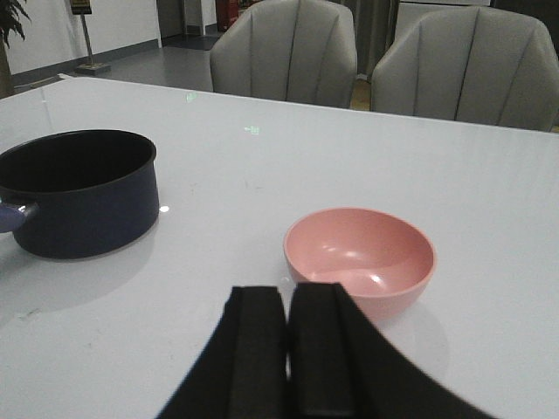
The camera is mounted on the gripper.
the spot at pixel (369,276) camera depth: 17.0 in.
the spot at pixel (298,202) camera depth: 22.5 in.
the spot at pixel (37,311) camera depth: 15.5 in.
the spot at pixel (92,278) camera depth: 17.1 in.
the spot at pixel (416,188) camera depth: 24.1 in.
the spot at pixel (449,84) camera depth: 48.7 in.
